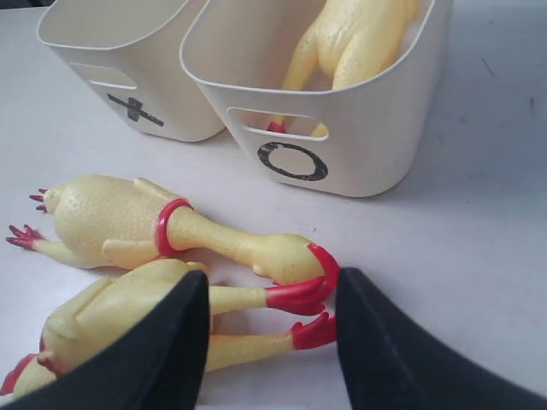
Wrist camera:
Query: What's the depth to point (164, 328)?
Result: ~0.085 metres.
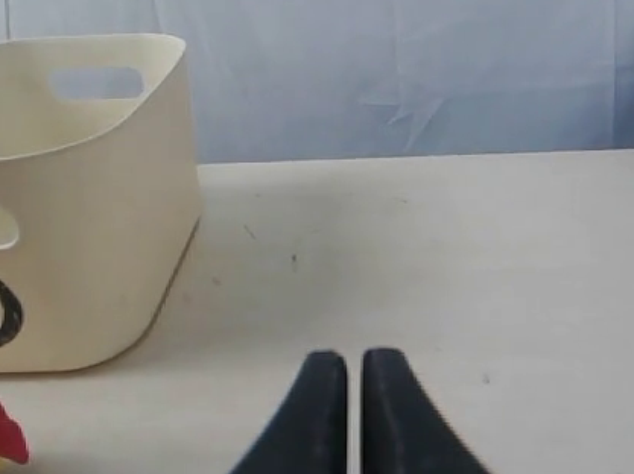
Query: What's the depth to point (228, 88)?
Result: ~0.801 metres.
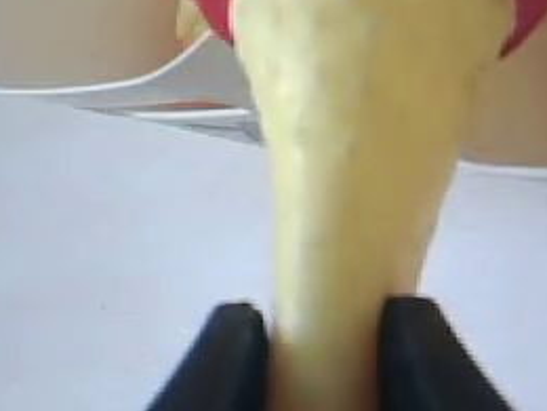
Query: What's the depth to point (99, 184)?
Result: ~0.563 metres.
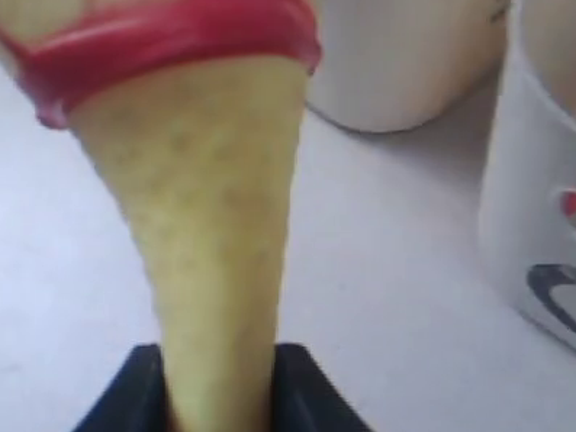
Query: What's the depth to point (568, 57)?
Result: ~0.300 metres.
